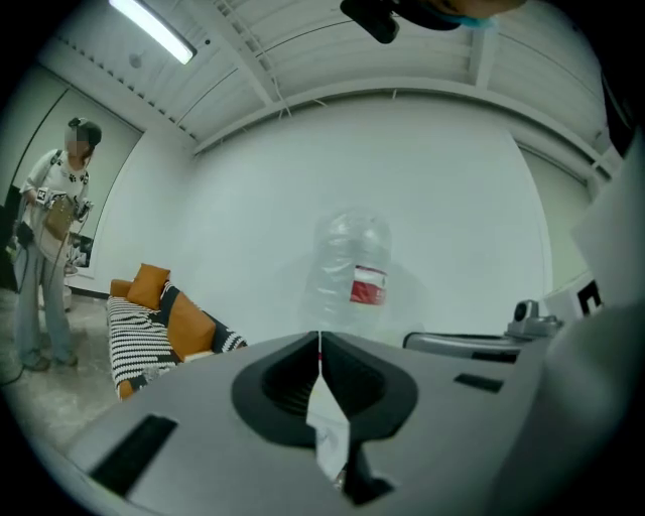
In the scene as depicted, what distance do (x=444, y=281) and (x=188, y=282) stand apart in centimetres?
187.5

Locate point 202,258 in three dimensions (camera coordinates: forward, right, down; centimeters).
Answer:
(114.0, -105.3, 1.0)

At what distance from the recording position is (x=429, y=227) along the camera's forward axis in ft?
2.008

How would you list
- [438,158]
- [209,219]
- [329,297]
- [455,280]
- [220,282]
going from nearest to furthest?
[329,297], [455,280], [438,158], [220,282], [209,219]

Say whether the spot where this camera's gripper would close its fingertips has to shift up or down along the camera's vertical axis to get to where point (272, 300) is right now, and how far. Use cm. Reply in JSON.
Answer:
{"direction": "down", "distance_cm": 19.1}

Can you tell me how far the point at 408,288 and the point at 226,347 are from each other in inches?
40.52

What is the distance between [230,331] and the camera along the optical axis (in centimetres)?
83.4

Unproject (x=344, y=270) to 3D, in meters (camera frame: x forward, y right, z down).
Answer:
(0.401, 0.060, 0.035)

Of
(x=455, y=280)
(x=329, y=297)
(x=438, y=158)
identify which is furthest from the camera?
(x=438, y=158)

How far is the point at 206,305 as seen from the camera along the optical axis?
99.6cm

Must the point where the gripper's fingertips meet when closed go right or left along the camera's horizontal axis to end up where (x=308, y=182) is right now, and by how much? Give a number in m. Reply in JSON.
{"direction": "left", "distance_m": 0.089}

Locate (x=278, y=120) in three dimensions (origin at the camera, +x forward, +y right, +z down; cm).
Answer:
(130.0, -47.0, -150.5)

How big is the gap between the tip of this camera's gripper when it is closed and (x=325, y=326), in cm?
31.7

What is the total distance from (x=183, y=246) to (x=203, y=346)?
1.224 m

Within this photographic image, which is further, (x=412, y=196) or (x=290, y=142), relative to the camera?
(x=290, y=142)

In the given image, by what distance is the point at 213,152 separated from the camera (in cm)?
172.4

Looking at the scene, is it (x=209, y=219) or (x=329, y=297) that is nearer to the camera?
(x=329, y=297)

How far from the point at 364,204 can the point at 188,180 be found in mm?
2709

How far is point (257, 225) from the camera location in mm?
981

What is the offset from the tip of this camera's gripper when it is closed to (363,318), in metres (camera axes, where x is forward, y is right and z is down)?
(0.277, 0.105, 0.114)

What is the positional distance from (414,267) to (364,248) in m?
0.352

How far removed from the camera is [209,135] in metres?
1.687

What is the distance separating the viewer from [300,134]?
1087 millimetres

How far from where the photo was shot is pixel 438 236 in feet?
1.934

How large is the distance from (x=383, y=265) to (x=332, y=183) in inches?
25.05

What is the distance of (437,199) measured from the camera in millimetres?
622

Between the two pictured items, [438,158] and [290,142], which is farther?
[290,142]
